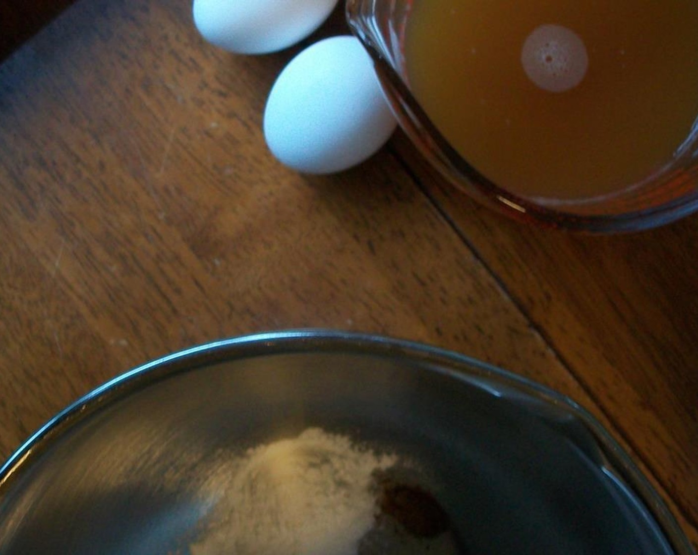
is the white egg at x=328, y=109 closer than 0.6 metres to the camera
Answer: yes
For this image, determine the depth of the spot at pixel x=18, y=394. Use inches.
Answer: 15.8 inches
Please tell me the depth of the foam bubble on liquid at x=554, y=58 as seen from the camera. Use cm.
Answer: 37.0 centimetres
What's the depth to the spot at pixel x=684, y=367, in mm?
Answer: 384 millimetres
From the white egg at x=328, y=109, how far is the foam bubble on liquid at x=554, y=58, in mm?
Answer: 77 millimetres
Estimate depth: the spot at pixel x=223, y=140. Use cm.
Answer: 40.5 centimetres
